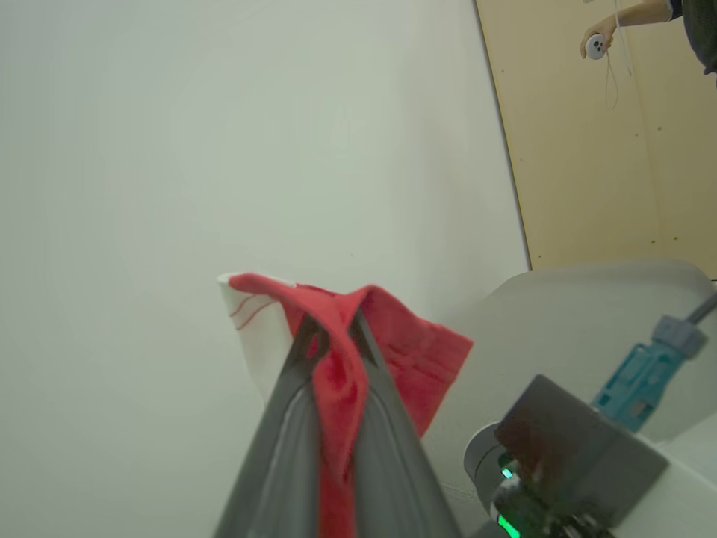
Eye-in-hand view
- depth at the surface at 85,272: 60.8 centimeters
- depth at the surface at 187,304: 72.5 centimeters
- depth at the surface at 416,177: 124.0 centimeters
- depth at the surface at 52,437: 55.2 centimeters
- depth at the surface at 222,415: 75.3 centimeters
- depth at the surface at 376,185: 111.4 centimeters
